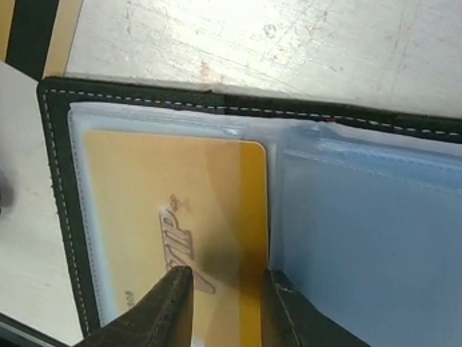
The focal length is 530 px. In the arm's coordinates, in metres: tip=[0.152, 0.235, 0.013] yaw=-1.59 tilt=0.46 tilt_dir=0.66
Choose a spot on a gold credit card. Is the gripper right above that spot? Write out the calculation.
Gold credit card: pixel (180, 200)
Spot straight below the gripper: (232, 267)
Error right in the picture ~ -0.017 m
Error up in the picture ~ 0.018 m
Picture right, in the arm's axes = (cos(yaw), sin(yaw)) = (cos(-1.59), sin(-1.59)) = (-0.019, -1.000)
Picture up, in the arm's axes = (-sin(yaw), cos(yaw)) = (1.000, -0.019)
Move = error right * picture right + error up * picture up = -0.017 * (-0.019, -1.000) + 0.018 * (1.000, -0.019) = (0.018, 0.017) m
New position = tip + move = (0.152, 0.235) + (0.018, 0.017) = (0.170, 0.252) m
Length of the move = sqrt(0.018**2 + 0.017**2) = 0.025 m
Lined up (within 0.02 m)? 0.025 >= 0.02, so no
